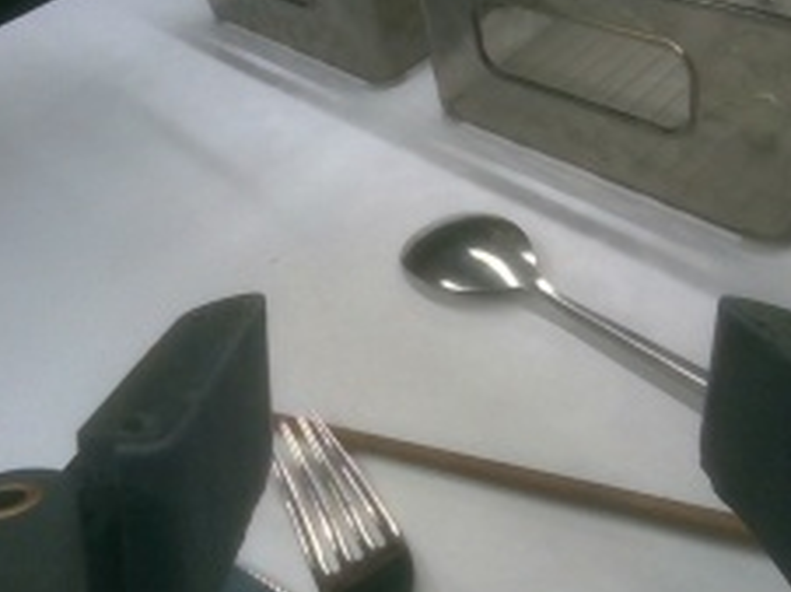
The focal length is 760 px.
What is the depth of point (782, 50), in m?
0.187
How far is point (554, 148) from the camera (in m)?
0.278
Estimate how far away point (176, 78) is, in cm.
38.3
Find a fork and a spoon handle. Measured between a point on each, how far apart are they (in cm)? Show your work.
Fork: at (355, 548), depth: about 19.2 cm
Spoon handle: at (652, 362), depth: about 21.5 cm
Offset in the image plane: about 9.4 cm
Depth offset = 21.5 - 19.2 = 2.3 cm
Straight-line distance = sqrt(offset in the image plane^2 + depth offset^2) = sqrt(9.4^2 + 2.3^2) = 9.7 cm
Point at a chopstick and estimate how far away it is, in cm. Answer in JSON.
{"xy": [663, 513], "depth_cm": 18.3}
